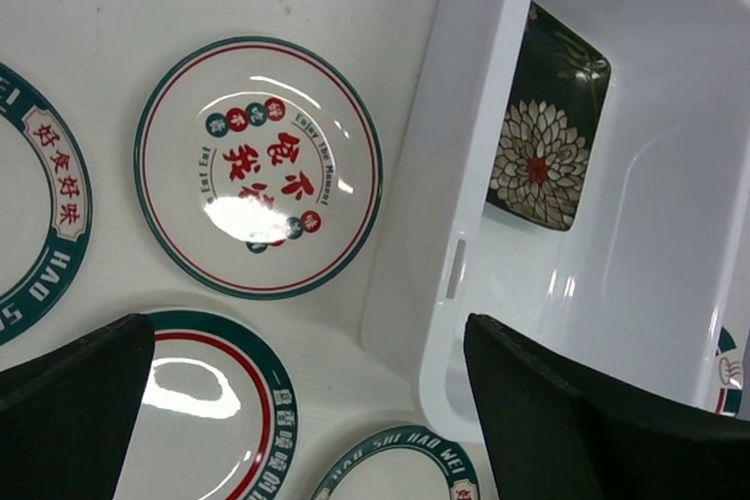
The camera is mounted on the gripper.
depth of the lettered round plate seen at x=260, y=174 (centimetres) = 41.0
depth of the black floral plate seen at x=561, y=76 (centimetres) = 50.8
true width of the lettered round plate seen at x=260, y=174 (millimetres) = 199
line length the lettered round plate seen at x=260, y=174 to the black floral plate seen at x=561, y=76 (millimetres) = 321
